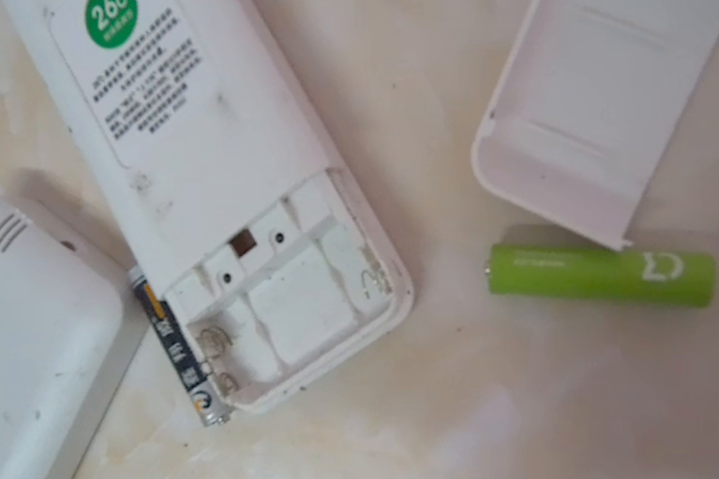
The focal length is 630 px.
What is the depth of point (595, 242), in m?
0.134
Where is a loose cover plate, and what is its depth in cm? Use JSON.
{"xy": [609, 69], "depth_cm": 12.7}
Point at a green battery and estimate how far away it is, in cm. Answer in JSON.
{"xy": [600, 271], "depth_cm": 12.6}
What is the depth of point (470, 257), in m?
0.143
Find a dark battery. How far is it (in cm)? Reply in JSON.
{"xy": [180, 353], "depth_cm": 15.7}
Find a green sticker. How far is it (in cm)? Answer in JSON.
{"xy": [112, 13], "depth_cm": 14.6}
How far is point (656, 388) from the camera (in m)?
0.133
